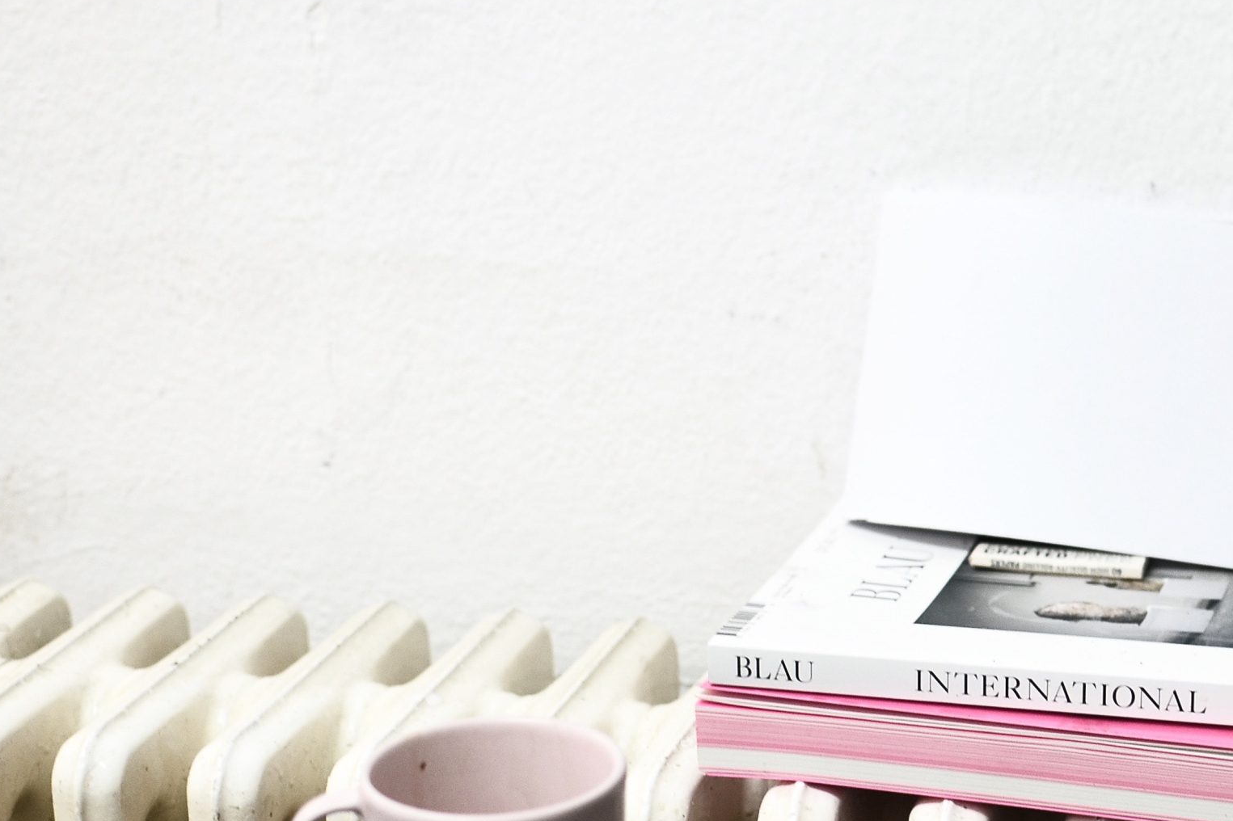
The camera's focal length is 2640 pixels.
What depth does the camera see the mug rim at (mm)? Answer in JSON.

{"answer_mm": 779}

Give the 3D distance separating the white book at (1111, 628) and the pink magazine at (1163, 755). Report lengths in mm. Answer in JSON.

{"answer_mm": 72}

